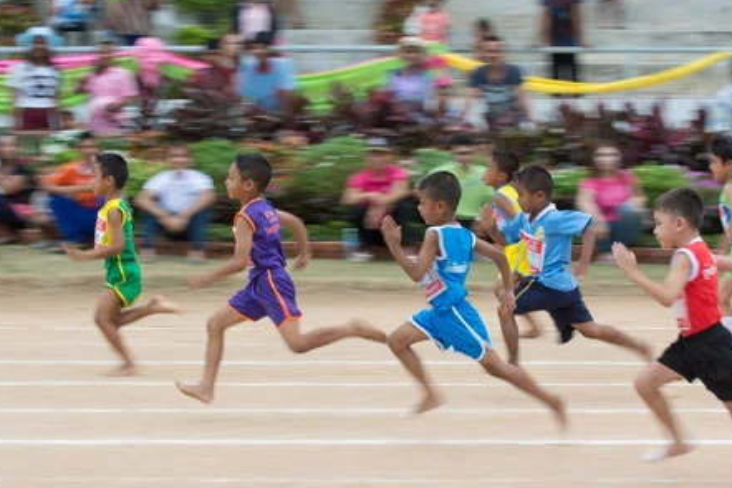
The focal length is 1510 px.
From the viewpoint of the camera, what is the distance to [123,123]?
54.5 feet

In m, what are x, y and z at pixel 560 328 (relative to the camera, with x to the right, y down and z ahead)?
(1.27, 0.55, 9.83)

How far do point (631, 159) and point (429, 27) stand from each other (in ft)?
10.6

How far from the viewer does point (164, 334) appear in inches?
480

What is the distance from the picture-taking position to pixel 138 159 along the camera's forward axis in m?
15.9

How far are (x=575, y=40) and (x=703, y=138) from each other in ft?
7.82

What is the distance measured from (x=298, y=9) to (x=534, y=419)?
12.6 meters

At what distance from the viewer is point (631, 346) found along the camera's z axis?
9925 millimetres

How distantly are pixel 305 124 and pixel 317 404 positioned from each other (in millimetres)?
7498

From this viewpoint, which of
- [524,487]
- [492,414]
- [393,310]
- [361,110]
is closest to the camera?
[524,487]

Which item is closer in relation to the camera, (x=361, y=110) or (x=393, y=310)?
(x=393, y=310)

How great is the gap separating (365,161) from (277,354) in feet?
15.3

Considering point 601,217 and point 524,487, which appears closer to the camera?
point 524,487

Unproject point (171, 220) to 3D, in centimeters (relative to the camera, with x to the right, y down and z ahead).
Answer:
(-190, -23, 1487)

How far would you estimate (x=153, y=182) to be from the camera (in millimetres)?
15025

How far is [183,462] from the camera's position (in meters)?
8.03

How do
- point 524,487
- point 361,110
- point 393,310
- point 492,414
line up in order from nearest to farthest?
point 524,487 < point 492,414 < point 393,310 < point 361,110

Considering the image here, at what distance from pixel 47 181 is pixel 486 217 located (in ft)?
21.4

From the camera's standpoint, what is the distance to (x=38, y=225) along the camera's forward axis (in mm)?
15527

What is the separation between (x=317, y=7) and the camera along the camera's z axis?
2095 cm

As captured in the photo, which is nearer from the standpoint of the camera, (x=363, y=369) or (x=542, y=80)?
(x=363, y=369)

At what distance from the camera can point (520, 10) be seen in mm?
20942

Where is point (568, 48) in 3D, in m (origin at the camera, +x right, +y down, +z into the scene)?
(2.36, -2.27, 17.59)
